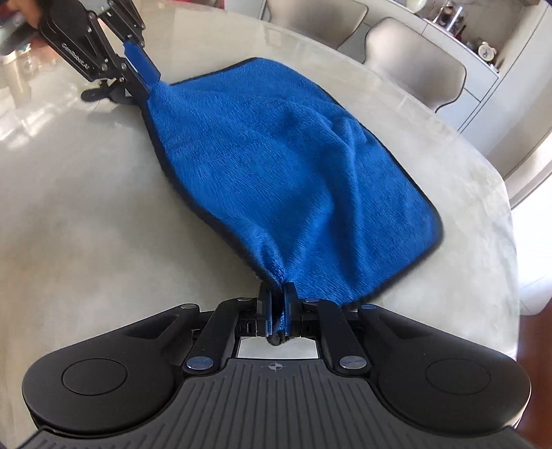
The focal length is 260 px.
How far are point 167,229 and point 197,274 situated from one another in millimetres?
56

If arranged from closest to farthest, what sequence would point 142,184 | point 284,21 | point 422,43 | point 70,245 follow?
point 70,245 < point 142,184 < point 422,43 < point 284,21

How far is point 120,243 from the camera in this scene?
0.218 meters

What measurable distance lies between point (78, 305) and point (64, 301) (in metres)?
0.017

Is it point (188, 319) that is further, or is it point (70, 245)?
point (70, 245)

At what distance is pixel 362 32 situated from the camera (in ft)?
2.919

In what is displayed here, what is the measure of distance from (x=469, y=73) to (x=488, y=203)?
0.847 m

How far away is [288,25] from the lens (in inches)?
36.27

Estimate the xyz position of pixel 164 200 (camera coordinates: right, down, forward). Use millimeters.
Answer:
(-117, -32, 252)

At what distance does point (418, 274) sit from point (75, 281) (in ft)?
1.249

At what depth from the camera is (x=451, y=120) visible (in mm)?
979

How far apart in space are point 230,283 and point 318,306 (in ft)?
0.461

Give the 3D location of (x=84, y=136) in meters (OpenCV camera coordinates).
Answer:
(-0.268, -0.131, 0.268)

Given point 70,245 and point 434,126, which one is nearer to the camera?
point 70,245

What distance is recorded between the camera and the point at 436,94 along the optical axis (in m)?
0.790

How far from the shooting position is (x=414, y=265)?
11.20 inches

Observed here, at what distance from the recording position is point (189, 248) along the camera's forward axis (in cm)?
23.4

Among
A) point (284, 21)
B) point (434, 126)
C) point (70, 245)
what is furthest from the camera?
point (284, 21)

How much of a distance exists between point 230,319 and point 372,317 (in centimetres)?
5.0

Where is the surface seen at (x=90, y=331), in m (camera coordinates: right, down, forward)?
(-0.165, 0.088, 0.172)

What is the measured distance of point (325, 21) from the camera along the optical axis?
2.706 feet

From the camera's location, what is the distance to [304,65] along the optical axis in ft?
1.591

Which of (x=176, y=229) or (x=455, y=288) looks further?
(x=455, y=288)
